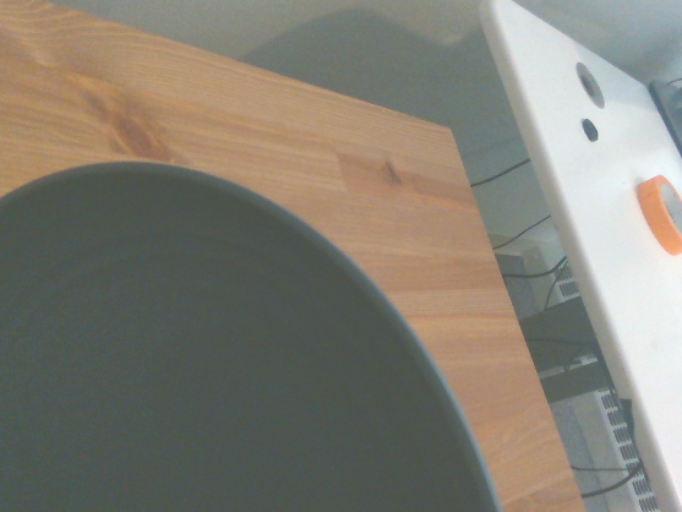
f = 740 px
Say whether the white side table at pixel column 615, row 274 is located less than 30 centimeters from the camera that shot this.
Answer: No.
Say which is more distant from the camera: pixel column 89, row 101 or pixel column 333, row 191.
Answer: Pixel column 333, row 191.
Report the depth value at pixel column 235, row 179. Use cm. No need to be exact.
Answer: 45 centimeters.
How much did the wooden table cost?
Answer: I can't tell the table's price from the photo.
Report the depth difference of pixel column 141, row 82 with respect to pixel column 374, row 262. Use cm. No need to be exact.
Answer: -9 centimeters.
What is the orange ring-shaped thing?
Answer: It looks like a roll of orange tape.
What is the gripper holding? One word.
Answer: Nothing
